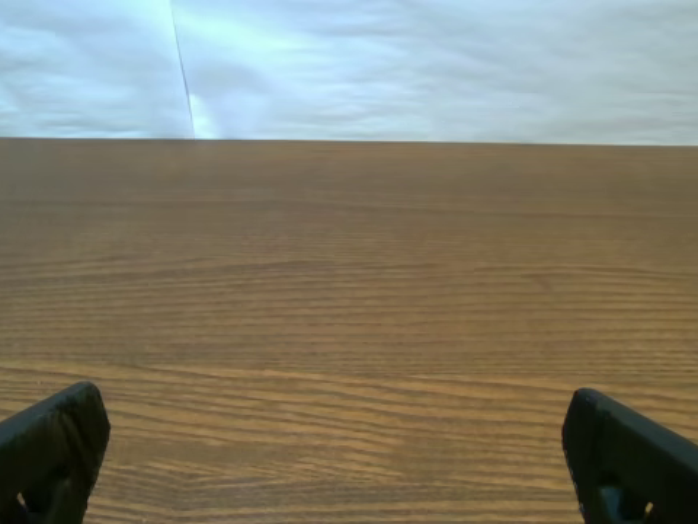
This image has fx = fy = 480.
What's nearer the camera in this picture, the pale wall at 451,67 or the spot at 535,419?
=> the spot at 535,419
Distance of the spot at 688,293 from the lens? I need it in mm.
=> 384mm
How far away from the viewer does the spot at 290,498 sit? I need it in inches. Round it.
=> 10in
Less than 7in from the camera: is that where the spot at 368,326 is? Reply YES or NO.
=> NO
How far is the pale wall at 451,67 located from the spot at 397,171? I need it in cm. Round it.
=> 14cm
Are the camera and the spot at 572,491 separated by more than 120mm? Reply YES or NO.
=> YES
